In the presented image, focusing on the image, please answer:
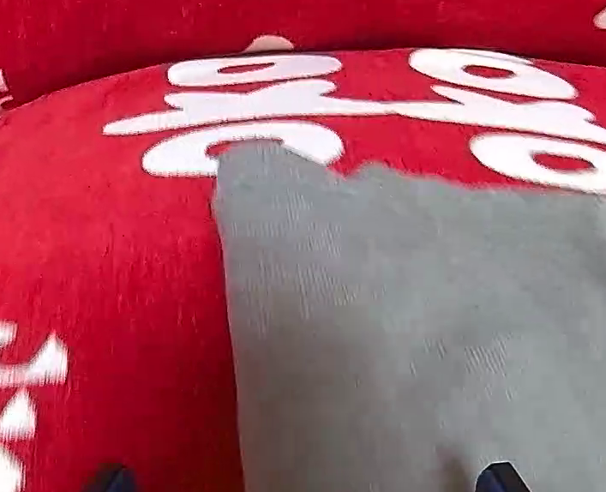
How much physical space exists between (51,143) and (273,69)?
0.179 metres

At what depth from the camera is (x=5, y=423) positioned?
7.12 inches

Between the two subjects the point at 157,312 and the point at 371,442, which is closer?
the point at 371,442

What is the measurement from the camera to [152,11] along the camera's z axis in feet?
1.256

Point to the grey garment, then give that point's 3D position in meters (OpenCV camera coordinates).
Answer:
(472, 343), at (0.055, 0.031, 0.164)

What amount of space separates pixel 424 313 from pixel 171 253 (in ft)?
0.417

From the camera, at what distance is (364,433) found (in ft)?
0.469

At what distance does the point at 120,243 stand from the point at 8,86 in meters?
0.277

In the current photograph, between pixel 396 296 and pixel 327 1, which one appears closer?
pixel 396 296

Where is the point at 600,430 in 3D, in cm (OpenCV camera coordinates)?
(9.3, 5.4, 13.9)

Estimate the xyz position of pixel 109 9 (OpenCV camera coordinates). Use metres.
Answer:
(-0.151, -0.193, 0.375)

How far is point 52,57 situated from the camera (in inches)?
15.69

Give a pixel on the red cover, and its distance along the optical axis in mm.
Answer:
[44, 257], 252 mm

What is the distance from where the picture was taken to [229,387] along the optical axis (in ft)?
0.633

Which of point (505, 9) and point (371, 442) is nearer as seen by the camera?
point (371, 442)

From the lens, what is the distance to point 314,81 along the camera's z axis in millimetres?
387

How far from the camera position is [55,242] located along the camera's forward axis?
0.261m

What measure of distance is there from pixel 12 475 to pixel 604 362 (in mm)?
221

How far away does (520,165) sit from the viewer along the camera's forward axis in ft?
0.981
